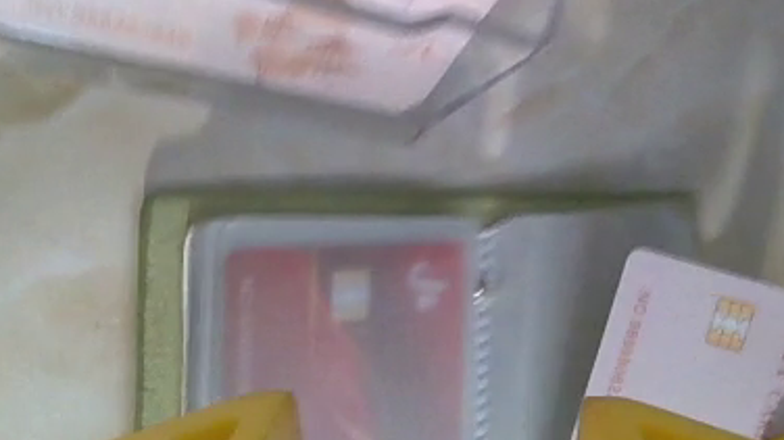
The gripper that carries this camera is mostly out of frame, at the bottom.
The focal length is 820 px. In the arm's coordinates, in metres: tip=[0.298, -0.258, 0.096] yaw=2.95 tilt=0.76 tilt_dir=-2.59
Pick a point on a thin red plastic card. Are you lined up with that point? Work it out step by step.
Thin red plastic card: pixel (338, 361)
Going straight down, the gripper lands at: (209, 325)
Gap right in the picture ≈ 0.025 m
Gap up in the picture ≈ -0.009 m
Picture right, in the arm's axes = (cos(yaw), sin(yaw)) = (cos(2.95), sin(2.95)) = (-0.982, 0.190)
Picture up, in the arm's axes = (-sin(yaw), cos(yaw)) = (-0.190, -0.982)
Move = gap right · picture right + gap up · picture up = 0.025 · (-0.982, 0.190) + (-0.009) · (-0.190, -0.982) = (-0.023, 0.014) m
New position = tip + move = (0.298, -0.258) + (-0.023, 0.014) = (0.275, -0.244) m
Distance to move = √((-0.023)² + 0.014²) = 0.027 m
Lined up (within 0.02 m)? 0.027 ≥ 0.02, so no
